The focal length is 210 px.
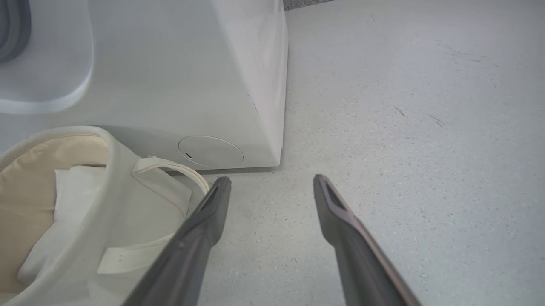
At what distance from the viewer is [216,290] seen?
1.078 ft

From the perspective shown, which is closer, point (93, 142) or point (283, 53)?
point (93, 142)

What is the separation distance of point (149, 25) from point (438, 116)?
495mm

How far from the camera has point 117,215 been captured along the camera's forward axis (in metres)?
0.231

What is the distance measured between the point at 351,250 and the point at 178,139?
321 millimetres

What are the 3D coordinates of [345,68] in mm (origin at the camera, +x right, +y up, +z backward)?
(194, 217, -536)

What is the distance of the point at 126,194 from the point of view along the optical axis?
250 mm

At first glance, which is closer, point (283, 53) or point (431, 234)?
point (431, 234)

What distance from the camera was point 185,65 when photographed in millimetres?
210

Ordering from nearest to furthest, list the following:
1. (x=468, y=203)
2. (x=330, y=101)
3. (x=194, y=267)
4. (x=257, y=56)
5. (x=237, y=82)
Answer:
(x=194, y=267) → (x=237, y=82) → (x=257, y=56) → (x=468, y=203) → (x=330, y=101)

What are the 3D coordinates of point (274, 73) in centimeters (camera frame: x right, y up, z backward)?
(0.8, 14.6, -38.2)

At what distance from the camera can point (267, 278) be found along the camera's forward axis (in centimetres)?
32.1

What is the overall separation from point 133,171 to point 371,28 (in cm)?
69.5

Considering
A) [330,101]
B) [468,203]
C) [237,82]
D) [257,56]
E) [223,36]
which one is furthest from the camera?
[330,101]

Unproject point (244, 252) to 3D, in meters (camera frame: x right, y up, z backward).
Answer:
(-0.044, -0.168, -0.350)

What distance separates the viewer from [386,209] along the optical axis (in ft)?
1.105

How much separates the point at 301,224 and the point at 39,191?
0.481 m

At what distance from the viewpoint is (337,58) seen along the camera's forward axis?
1.851ft

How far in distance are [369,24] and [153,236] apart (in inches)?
29.65

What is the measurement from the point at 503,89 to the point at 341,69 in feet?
1.100

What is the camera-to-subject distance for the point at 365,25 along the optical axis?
61.5 cm

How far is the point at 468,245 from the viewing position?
0.936 feet

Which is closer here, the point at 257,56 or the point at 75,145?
the point at 257,56
